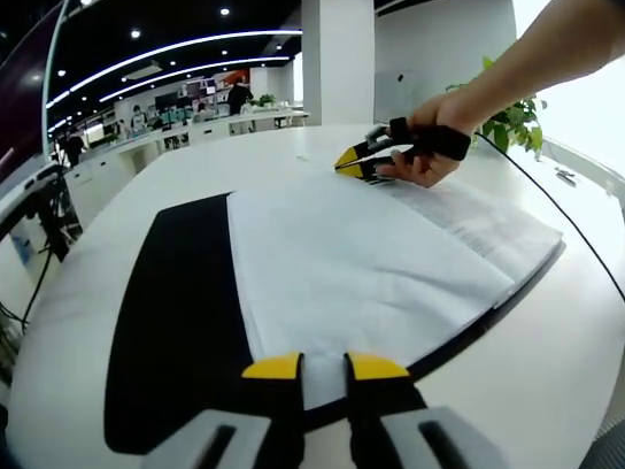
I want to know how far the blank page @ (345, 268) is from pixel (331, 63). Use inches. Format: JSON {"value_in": 115.0}
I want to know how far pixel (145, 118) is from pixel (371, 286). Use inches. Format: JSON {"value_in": 240.0}
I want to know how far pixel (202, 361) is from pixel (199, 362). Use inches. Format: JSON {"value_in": 0.1}
